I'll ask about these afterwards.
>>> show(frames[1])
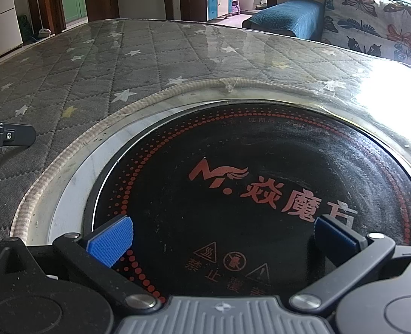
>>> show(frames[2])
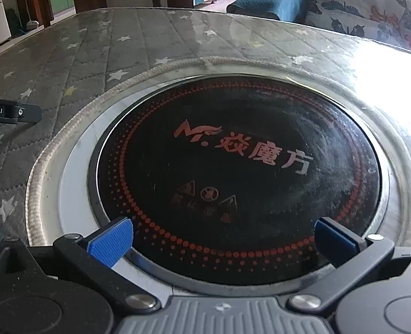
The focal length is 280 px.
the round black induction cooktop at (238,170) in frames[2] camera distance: 19.8 cm
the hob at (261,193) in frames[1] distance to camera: 17.4 cm
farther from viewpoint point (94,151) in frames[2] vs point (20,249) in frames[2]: Point (94,151) in frames[2]
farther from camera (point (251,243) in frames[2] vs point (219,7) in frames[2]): Point (219,7) in frames[2]
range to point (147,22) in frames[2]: 45.0 cm
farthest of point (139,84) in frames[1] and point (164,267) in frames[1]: Point (139,84) in frames[1]
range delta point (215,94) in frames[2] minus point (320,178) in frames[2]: 8.0 cm
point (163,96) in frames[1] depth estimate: 26.4 cm
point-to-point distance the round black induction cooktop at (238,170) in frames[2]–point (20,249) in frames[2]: 15.2 cm
